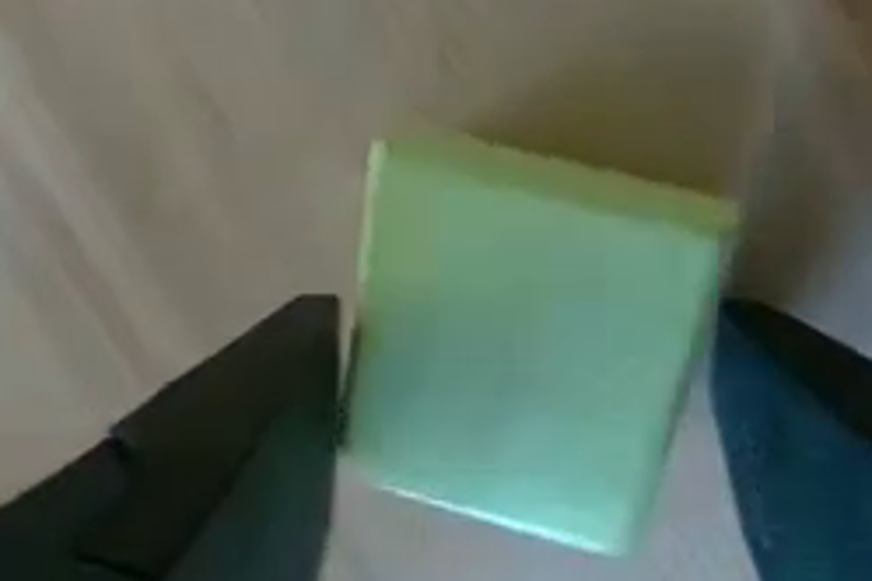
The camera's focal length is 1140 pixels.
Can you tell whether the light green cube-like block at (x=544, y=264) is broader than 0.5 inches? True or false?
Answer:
True.
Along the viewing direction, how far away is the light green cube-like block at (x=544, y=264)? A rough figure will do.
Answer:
The depth is 9 centimeters.
